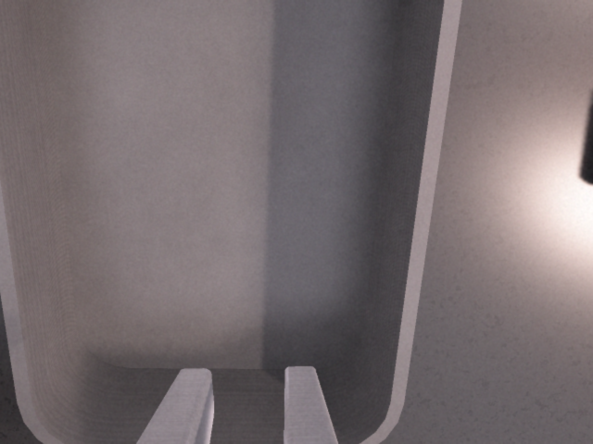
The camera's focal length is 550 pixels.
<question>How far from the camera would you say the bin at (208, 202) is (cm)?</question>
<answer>27.3 cm or so.</answer>
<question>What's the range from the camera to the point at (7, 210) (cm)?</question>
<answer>Depth: 20.5 cm.</answer>
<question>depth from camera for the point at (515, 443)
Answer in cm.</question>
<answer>Estimated at 34.5 cm.</answer>
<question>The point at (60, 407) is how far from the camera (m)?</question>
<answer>It's about 0.254 m away.</answer>
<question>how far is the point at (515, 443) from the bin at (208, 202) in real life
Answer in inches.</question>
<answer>roughly 9.7 in</answer>
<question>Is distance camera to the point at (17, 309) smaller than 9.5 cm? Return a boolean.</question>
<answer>False</answer>
